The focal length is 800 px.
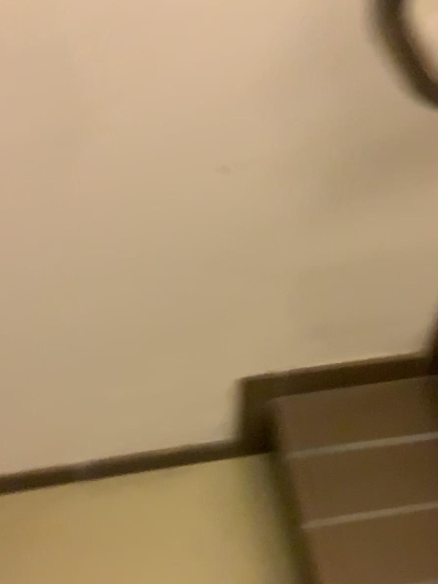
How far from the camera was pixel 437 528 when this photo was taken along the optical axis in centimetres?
107

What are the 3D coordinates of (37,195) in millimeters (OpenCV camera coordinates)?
(-179, -95, 811)

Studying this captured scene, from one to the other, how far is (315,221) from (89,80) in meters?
0.32

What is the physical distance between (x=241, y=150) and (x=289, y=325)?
0.33 meters

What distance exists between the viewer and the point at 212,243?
92cm

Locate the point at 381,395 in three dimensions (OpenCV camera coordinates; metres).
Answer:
(0.25, 0.16, 1.20)

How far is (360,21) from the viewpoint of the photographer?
0.70 m

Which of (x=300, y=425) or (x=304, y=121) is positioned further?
(x=300, y=425)

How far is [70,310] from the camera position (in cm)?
96

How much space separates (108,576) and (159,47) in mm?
832

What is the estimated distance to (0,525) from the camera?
126 centimetres

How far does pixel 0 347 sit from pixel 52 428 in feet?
0.72

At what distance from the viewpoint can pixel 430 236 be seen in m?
0.97

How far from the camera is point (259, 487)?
1306mm

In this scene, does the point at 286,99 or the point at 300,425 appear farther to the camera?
the point at 300,425

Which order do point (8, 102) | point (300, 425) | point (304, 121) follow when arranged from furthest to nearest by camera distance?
point (300, 425)
point (304, 121)
point (8, 102)

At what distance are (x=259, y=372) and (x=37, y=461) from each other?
1.24ft

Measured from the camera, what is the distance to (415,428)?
117cm

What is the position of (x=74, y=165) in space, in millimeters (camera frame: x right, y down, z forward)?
(-139, -121, 791)

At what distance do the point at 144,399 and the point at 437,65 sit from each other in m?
0.62

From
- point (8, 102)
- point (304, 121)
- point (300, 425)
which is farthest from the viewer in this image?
point (300, 425)

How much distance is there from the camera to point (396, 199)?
0.91 m
